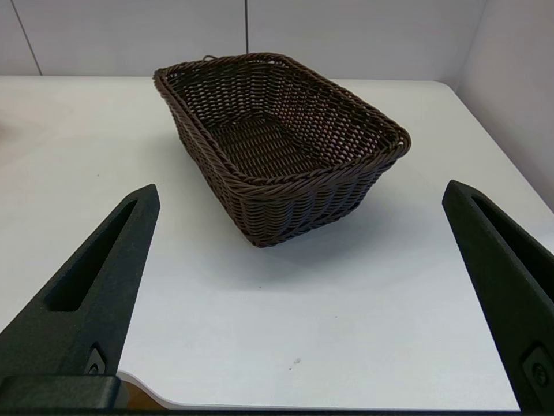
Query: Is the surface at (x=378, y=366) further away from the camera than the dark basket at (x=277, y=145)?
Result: nope
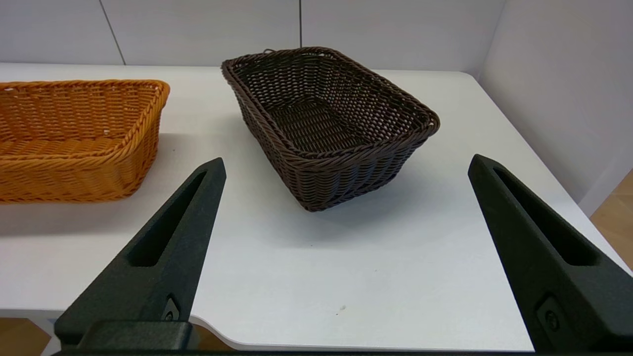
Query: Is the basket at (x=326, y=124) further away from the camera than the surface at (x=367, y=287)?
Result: yep
